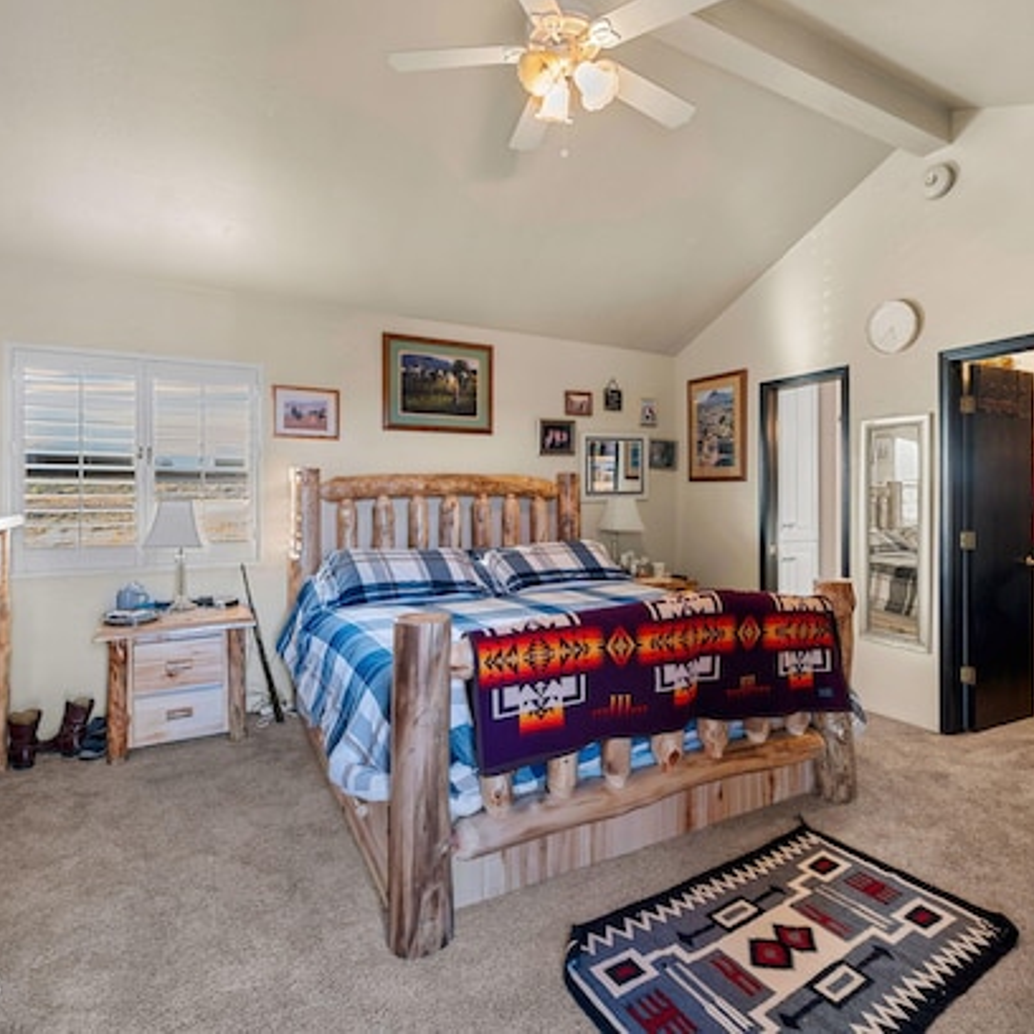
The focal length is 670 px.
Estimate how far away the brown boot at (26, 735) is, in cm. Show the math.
Endpoints: (24, 710), (24, 769)
Physical size ≈ 27.9 cm
Size in pixels = 769 - 710 = 59 px
Distance from the camera = focal length * physical size / size in pixels = 670 * 27.9 / 59 = 316.8 cm
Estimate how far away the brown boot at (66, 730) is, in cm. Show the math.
Endpoints: (83, 696), (62, 755)
Physical size ≈ 31.0 cm
Size in pixels = sqrt((83 - 62)^2 + (755 - 696)^2) = 63 px
Distance from the camera = focal length * physical size / size in pixels = 670 * 31.0 / 63 = 329.7 cm
